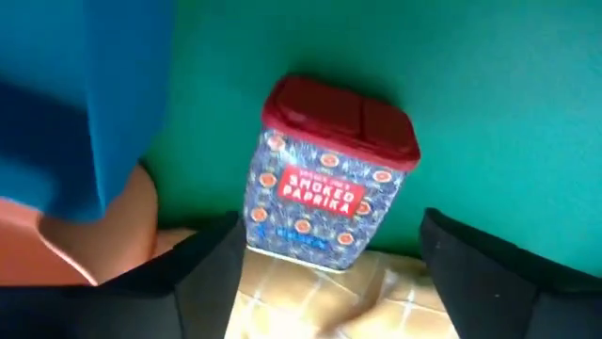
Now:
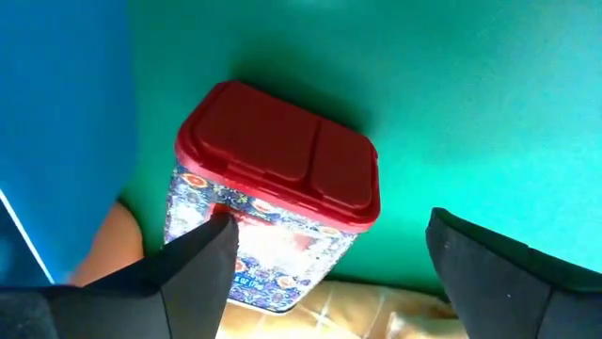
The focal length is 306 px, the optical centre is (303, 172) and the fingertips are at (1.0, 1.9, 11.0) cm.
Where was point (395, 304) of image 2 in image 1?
[388, 266]
